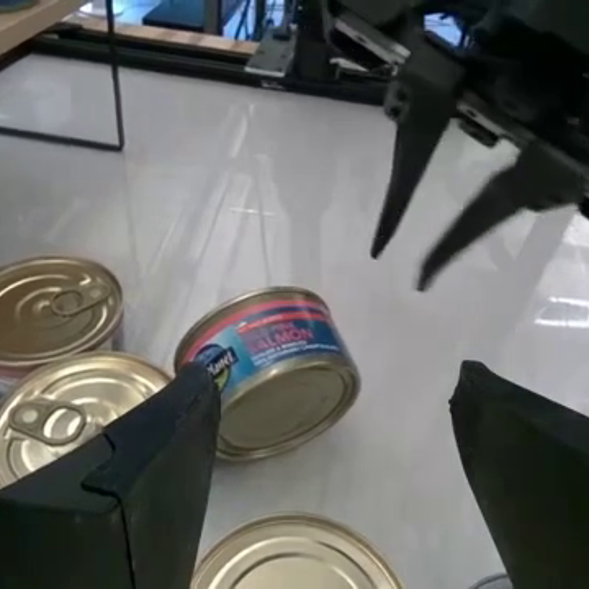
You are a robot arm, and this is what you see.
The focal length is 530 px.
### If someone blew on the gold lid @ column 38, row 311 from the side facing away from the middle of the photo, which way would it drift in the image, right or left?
right

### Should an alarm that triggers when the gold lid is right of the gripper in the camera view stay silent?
yes

